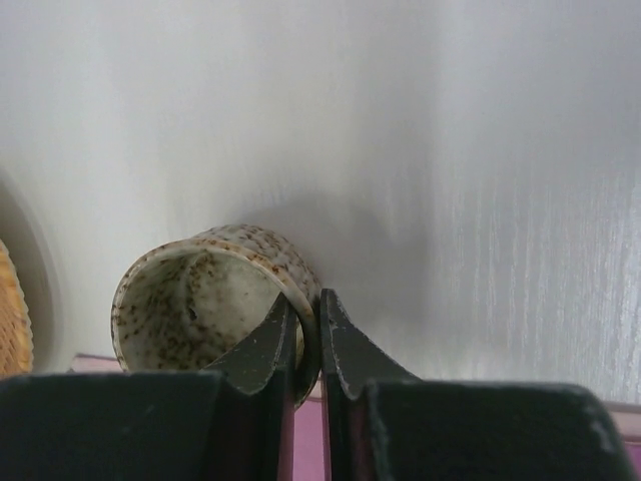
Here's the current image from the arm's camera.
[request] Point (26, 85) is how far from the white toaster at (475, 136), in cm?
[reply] not visible
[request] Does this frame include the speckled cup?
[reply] yes
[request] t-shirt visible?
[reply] no
